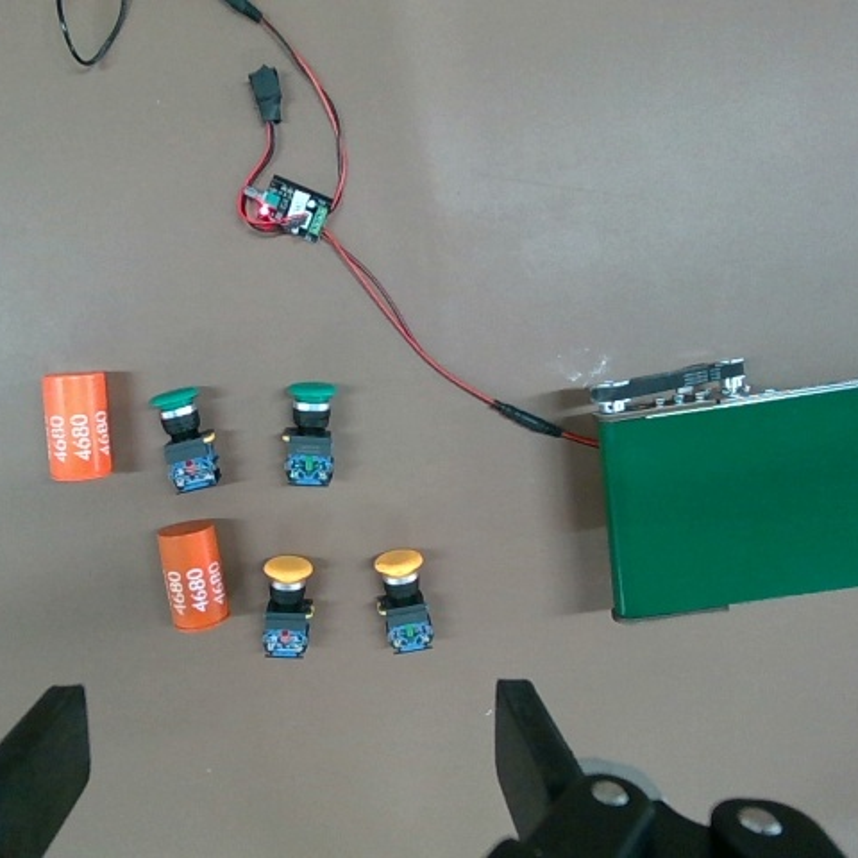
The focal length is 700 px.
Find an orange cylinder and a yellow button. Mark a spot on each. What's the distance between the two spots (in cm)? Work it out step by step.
Orange cylinder: at (77, 437), depth ≈ 52.1 cm
Yellow button: at (288, 567), depth ≈ 55.8 cm
Difference in the image plane ≈ 18.8 cm
Depth difference = 55.8 − 52.1 = 3.7 cm
Distance = √(difference in the image plane² + depth difference²) = √(18.8² + 3.7²) = 19.2 cm
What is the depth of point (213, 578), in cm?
54.5
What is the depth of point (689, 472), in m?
0.490
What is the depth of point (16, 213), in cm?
53.4
